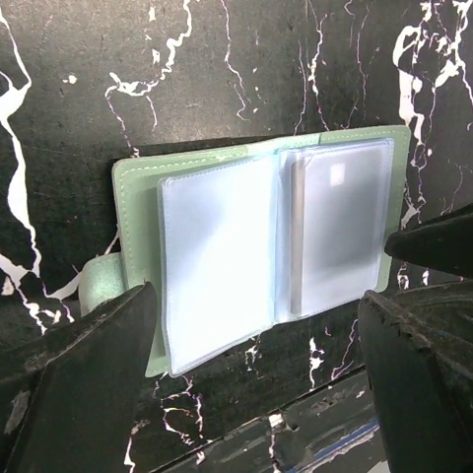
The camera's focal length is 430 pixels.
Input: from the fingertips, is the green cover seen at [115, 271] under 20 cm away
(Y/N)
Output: Y.
